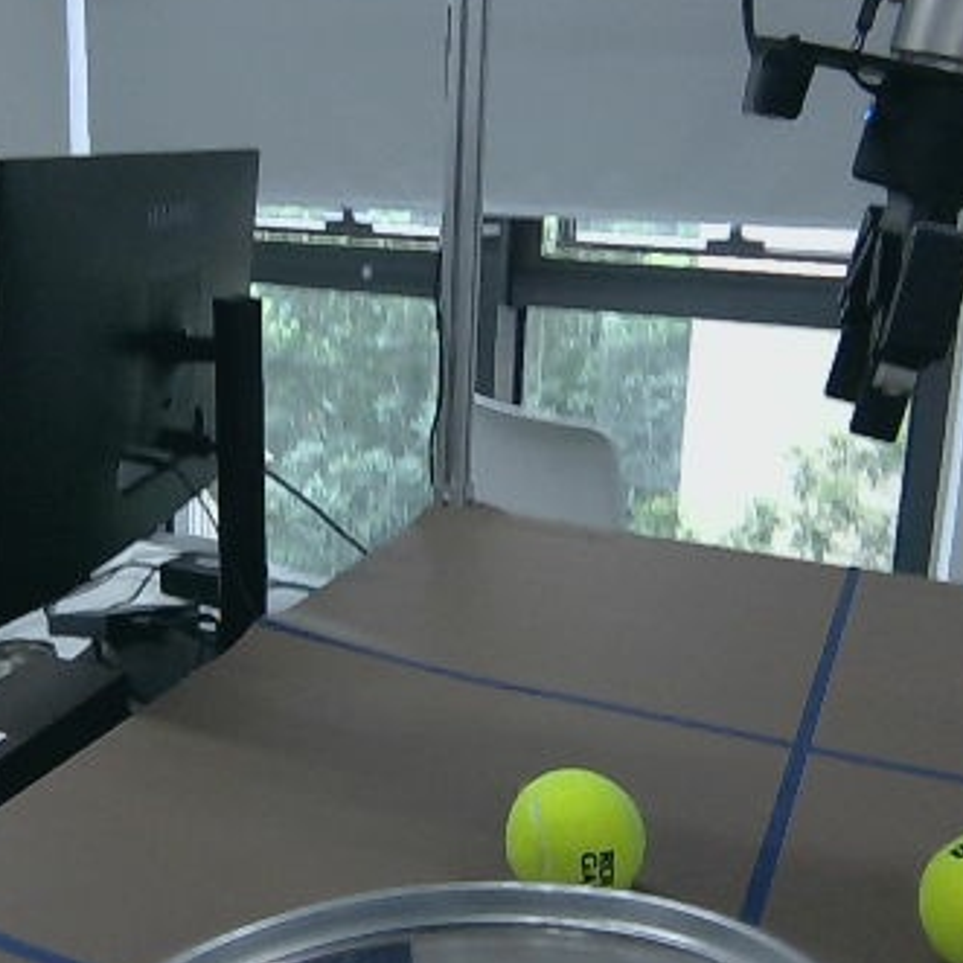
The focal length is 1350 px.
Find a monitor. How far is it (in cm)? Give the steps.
Pixel: (112, 248)
Endpoints: (114, 156), (120, 552)
Span in pixels = sqrt((120 - 114)^2 + (552 - 156)^2) = 396 px
True span ≈ 31.4 cm
Depth = focal length * true span / span in pixels = 1350 * 31.4 / 396 = 107.0 cm
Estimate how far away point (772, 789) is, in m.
0.806
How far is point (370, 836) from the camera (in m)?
0.740
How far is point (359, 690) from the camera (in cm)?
91.9
